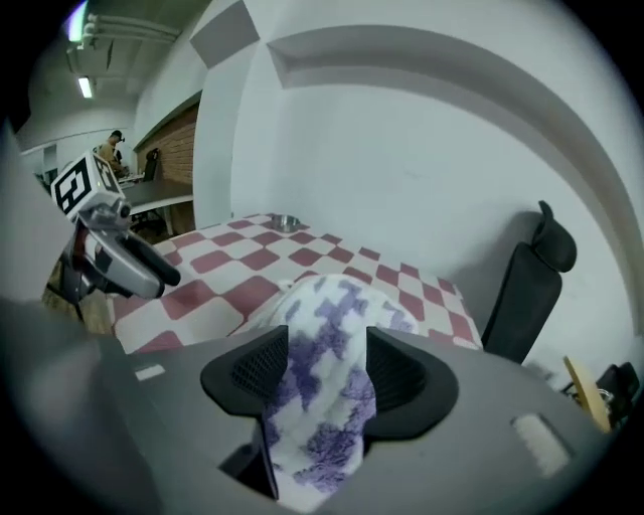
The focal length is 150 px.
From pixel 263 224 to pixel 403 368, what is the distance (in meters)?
0.533

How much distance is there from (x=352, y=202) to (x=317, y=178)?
0.541ft

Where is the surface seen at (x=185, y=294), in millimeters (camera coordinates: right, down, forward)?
(-229, 68, 196)

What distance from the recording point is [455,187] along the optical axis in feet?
1.173

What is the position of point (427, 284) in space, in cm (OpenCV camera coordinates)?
(30.1, 8.9, 38.5)

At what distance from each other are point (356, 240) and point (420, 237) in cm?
22.4

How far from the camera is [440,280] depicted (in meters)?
0.426

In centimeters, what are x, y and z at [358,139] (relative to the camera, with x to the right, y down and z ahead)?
(11.8, -38.2, 42.9)

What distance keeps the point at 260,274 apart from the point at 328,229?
14.36 inches

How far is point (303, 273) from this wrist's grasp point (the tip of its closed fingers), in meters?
0.219

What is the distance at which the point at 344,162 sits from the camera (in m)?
0.478

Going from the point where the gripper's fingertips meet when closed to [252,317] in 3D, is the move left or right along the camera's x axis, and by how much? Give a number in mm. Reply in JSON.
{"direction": "left", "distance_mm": 99}

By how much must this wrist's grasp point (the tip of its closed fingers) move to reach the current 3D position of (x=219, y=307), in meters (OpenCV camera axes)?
(-0.153, 0.030, 0.094)

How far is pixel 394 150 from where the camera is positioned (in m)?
0.398

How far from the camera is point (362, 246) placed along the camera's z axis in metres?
0.516

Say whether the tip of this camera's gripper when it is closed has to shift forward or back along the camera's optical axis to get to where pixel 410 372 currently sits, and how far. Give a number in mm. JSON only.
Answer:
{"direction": "back", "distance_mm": 49}

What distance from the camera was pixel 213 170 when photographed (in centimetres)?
51.2

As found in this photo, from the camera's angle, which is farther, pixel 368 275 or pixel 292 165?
pixel 292 165

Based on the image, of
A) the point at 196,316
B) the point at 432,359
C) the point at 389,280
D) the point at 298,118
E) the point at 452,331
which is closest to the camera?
the point at 432,359

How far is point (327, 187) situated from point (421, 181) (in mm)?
322

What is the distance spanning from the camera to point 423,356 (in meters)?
0.058

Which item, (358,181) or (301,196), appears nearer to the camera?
(358,181)

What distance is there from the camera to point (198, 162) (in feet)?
1.782

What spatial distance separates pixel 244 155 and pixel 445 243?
0.790 meters

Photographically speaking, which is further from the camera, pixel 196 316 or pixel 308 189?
pixel 308 189

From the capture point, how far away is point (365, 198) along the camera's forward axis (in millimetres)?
494

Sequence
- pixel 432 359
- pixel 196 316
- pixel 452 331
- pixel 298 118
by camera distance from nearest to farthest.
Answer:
pixel 432 359 < pixel 196 316 < pixel 452 331 < pixel 298 118
